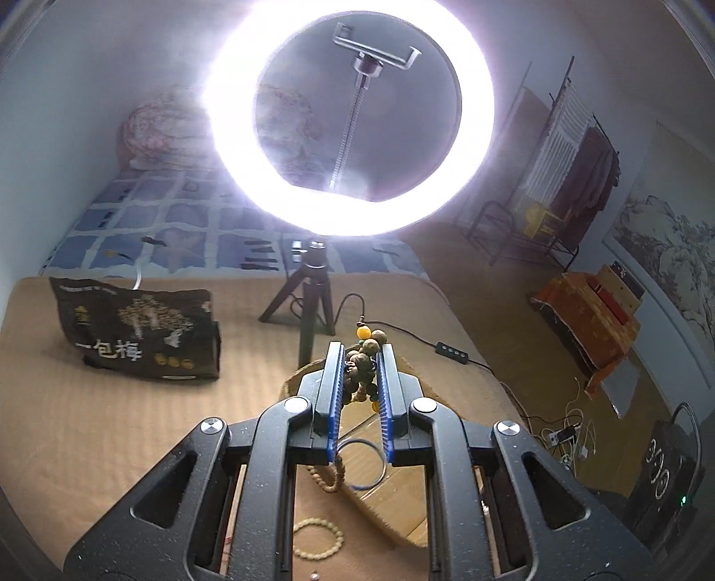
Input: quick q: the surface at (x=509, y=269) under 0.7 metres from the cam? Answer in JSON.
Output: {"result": false}
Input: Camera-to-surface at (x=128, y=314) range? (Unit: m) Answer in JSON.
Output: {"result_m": 0.229}
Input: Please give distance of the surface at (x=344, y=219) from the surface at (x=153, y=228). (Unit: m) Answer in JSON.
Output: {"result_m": 0.526}
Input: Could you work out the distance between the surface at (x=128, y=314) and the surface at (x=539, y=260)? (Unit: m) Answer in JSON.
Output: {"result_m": 2.904}
